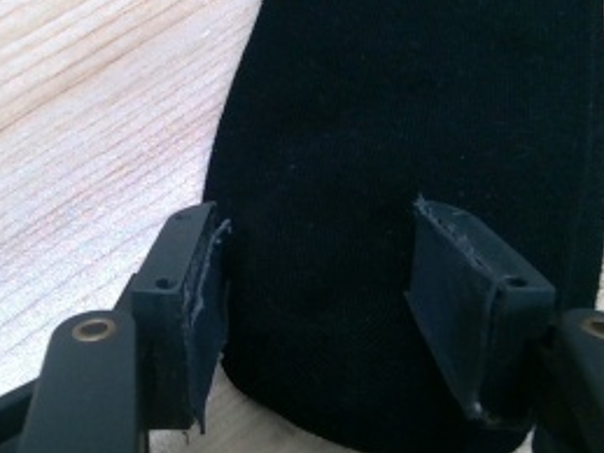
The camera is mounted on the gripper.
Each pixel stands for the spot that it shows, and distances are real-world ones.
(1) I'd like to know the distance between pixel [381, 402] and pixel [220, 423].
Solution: Approximately 3.7 cm
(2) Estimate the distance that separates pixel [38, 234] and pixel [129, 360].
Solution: Approximately 7.4 cm
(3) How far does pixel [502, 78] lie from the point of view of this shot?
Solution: Approximately 11.7 cm
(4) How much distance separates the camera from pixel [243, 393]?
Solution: Approximately 9.7 cm
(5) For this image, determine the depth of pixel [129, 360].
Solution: Approximately 6.1 cm
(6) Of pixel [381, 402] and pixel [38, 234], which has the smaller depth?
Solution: Pixel [381, 402]
